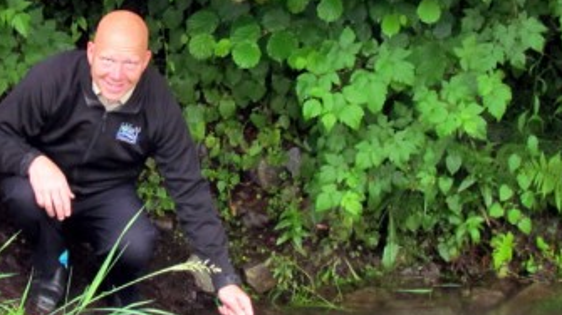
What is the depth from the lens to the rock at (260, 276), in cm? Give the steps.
Edge pixels: (254, 264), (265, 292)
Physical size across the view ≈ 13.7 cm
Apparent size = √((265 − 254)² + (292 − 264)²) = 30 px
Focal length ≈ 1340 px
Depth = focal length × physical size / apparent size = 1340 × 13.7 / 30 = 611.9 cm
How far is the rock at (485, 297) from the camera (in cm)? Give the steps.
Edge pixels: (469, 297), (506, 297)
Physical size across the view ≈ 17.0 cm
Apparent size = 506 − 469 = 37 px
Depth = focal length × physical size / apparent size = 1340 × 17.0 / 37 = 615.7 cm
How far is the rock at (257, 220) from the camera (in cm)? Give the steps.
Edge pixels: (241, 219), (269, 219)
Physical size across the view ≈ 13.4 cm
Apparent size = 269 − 241 = 28 px
Depth = focal length × physical size / apparent size = 1340 × 13.4 / 28 = 641.3 cm
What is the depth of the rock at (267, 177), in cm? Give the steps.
Edge pixels: (266, 160), (266, 191)
Physical size across the view ≈ 14.9 cm
Apparent size = 191 − 160 = 31 px
Depth = focal length × physical size / apparent size = 1340 × 14.9 / 31 = 644.1 cm
